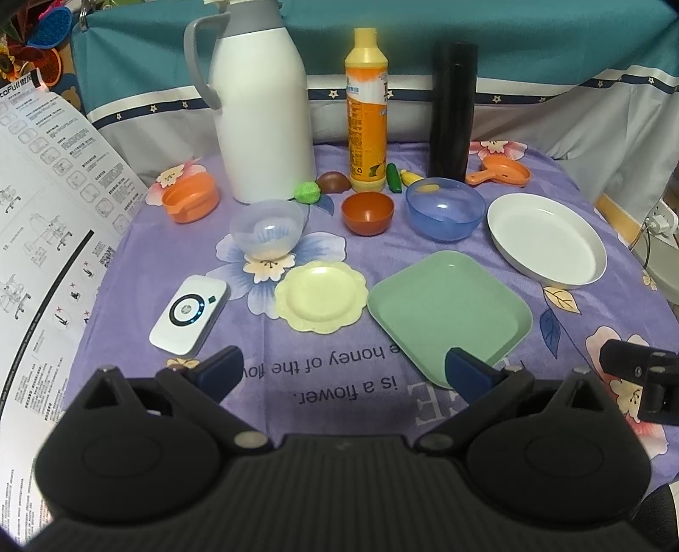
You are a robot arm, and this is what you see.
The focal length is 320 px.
Question: Which is the far one, the small yellow scalloped plate at pixel [321, 296] or the blue bowl at pixel [444, 208]?
Answer: blue bowl

Question: In three-dimensional space, how far apart are the white thermos jug at pixel [263, 102] and the large round white plate at pixel [546, 238], in cm?
Answer: 42.3

Question: Which has the lower depth value, the square green plate at pixel [450, 308] or the red-brown bowl at pixel [367, 212]?
Answer: square green plate

Question: Which of the black flask at pixel [452, 111] or the orange toy pan at pixel [505, 170] is the shorter distance from the camera?
Answer: black flask

Question: What depth would a depth sensor at the camera report for the spot at [386, 208], in cm?
Answer: 39.0

Question: Say the depth of the orange-yellow bottle at pixel [367, 115]. Use cm.
Answer: 37.1

